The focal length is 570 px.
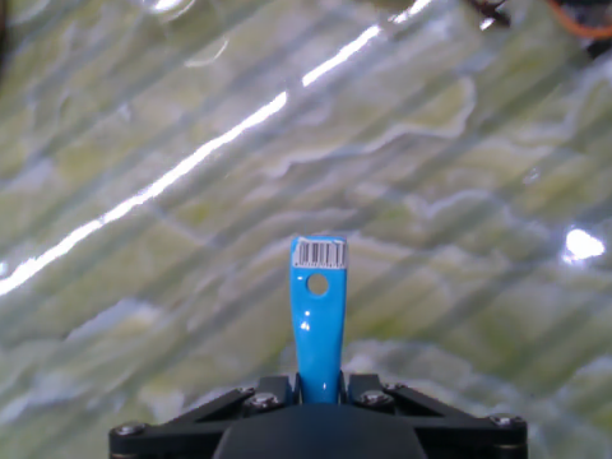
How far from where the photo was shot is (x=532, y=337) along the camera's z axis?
1.067 feet

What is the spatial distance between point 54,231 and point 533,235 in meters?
0.298

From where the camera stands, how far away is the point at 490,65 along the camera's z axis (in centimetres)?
35.7

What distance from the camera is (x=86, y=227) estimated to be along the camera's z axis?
37.5cm

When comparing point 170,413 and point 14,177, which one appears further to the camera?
point 14,177

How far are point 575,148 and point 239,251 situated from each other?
0.701 feet

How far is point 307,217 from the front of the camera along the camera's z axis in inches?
14.04

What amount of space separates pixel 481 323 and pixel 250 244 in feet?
0.479

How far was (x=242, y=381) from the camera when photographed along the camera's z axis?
0.344 metres

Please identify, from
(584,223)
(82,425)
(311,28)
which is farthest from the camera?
(311,28)

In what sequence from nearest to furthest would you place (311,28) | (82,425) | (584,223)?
(584,223) < (82,425) < (311,28)

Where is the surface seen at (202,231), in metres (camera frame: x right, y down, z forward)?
(-0.065, 0.001, 0.364)

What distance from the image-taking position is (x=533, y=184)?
13.40 inches

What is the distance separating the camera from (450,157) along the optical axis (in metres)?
0.350

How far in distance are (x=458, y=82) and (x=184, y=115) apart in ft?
0.582

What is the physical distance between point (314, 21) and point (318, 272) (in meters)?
0.264

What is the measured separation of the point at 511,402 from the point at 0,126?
0.368m

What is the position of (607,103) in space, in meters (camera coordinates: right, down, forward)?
(0.182, -0.076, 0.342)

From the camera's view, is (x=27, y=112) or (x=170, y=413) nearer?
(x=170, y=413)

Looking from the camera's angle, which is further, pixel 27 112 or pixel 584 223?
pixel 27 112

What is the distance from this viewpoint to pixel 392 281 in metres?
0.343

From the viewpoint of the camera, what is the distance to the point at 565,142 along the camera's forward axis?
34.2 cm

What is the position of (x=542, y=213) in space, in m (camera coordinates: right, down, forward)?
(0.140, -0.009, 0.337)
